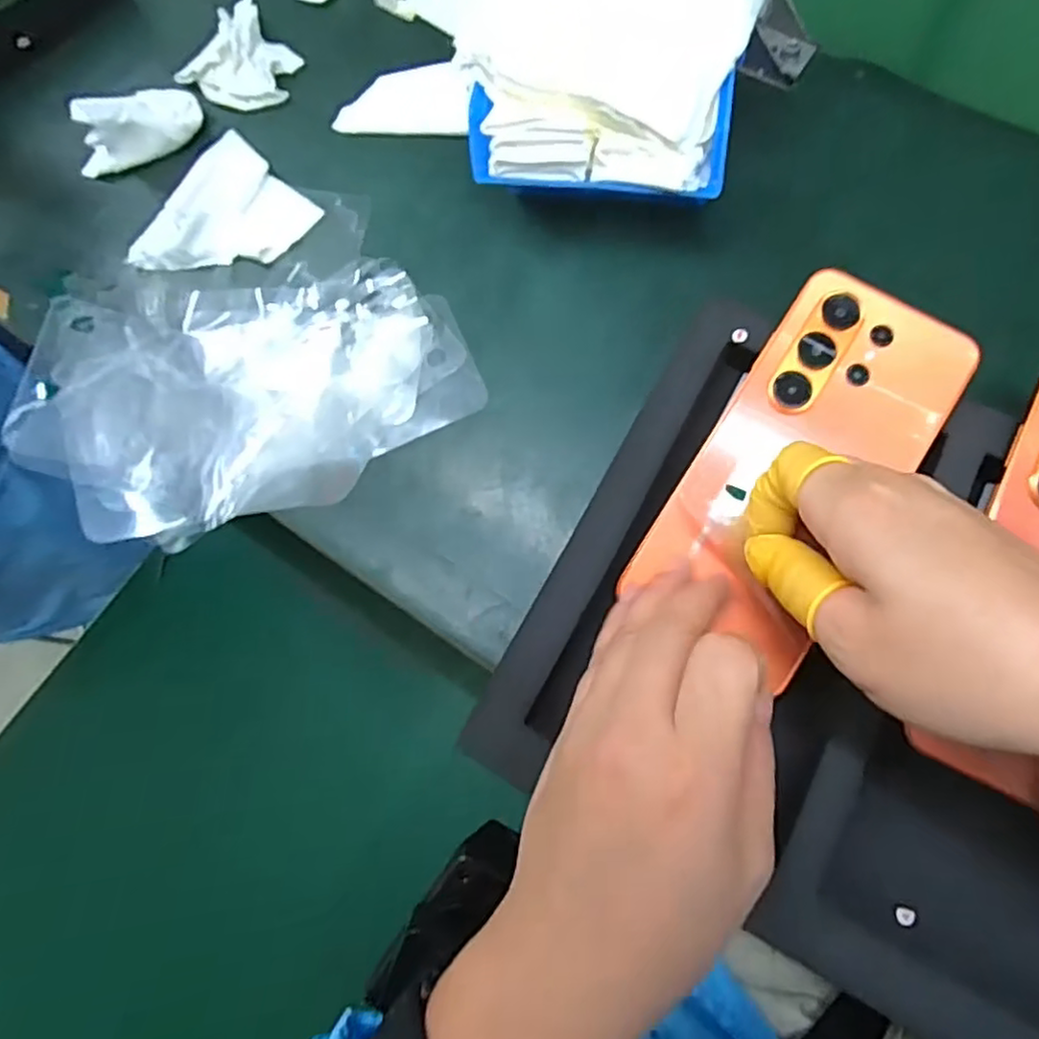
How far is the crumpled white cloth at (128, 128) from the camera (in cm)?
37.9
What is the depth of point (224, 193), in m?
0.365
